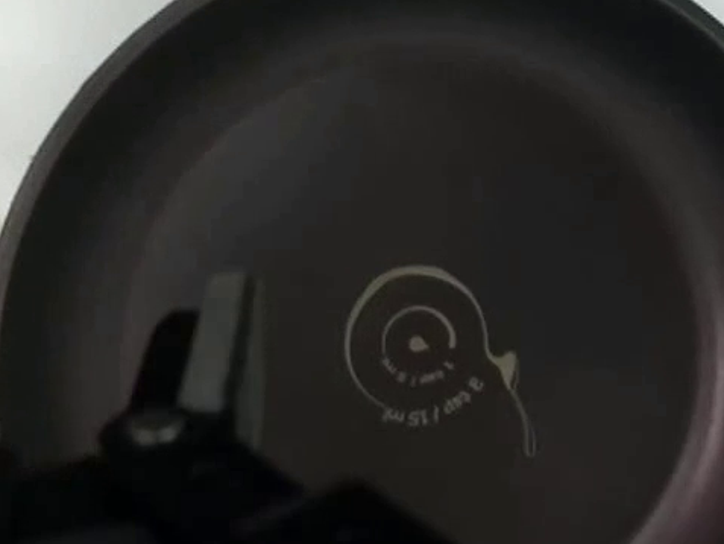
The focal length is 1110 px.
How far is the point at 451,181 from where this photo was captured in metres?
0.438

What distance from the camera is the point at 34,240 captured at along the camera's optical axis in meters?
0.367

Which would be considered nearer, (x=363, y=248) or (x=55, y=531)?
(x=55, y=531)

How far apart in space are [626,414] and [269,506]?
374mm

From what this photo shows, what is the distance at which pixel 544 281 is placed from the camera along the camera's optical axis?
447 millimetres

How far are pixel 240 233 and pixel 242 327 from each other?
29.0 centimetres

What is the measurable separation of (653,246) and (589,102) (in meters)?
0.064

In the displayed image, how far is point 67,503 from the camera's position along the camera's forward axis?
0.111m

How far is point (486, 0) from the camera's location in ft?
1.371

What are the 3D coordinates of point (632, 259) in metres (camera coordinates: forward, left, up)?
(0.450, -0.109, 0.006)

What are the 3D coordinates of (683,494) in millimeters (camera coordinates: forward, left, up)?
(460, -130, -90)

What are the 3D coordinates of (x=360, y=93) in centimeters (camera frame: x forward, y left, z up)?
(42.6, 0.1, 6.9)

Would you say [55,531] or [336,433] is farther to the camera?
[336,433]

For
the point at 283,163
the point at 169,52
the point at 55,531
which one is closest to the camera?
the point at 55,531

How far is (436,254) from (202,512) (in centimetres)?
34.1

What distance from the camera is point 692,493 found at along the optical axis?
0.460 metres

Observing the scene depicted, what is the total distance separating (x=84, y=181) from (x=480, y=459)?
190mm

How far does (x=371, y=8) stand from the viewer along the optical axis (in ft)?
1.328

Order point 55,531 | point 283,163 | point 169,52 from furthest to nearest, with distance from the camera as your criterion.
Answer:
point 283,163 → point 169,52 → point 55,531

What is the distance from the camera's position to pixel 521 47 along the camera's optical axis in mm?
433

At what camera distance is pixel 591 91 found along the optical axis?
0.440 meters

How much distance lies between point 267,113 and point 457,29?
81mm

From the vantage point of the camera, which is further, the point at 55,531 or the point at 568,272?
the point at 568,272
